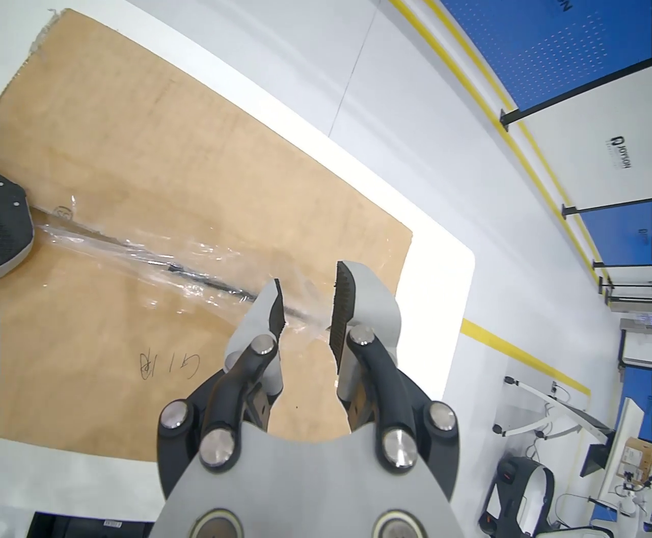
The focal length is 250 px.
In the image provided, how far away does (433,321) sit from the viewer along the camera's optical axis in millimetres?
519

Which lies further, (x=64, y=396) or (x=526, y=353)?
(x=526, y=353)

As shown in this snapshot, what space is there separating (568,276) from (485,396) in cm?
186.3

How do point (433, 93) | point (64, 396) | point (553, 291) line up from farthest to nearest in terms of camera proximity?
point (553, 291), point (433, 93), point (64, 396)

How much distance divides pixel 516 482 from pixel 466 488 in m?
0.424

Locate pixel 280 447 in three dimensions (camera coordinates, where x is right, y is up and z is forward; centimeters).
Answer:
(-0.9, -4.4, 6.4)

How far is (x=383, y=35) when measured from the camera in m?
1.247

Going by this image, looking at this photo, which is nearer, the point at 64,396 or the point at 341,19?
the point at 64,396

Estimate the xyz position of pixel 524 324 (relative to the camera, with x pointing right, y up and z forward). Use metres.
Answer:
(1.594, -0.379, 1.850)

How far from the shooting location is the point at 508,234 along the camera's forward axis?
1.780m

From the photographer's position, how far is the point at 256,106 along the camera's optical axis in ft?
1.139

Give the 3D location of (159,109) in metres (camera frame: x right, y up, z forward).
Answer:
(-0.101, 0.106, 0.151)

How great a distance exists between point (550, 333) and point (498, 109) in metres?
1.949

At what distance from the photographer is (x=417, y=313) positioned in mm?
498

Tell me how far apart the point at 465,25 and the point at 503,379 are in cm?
232.4

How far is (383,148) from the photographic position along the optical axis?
121.8 cm

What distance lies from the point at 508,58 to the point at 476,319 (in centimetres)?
172.7

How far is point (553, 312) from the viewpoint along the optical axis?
2.143 metres

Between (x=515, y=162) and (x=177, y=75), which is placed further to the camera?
(x=515, y=162)

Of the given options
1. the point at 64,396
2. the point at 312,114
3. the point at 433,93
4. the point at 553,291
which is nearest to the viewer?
the point at 64,396

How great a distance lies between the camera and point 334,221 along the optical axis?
0.691 feet

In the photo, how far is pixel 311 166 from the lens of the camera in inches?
7.97

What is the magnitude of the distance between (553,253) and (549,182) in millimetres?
696
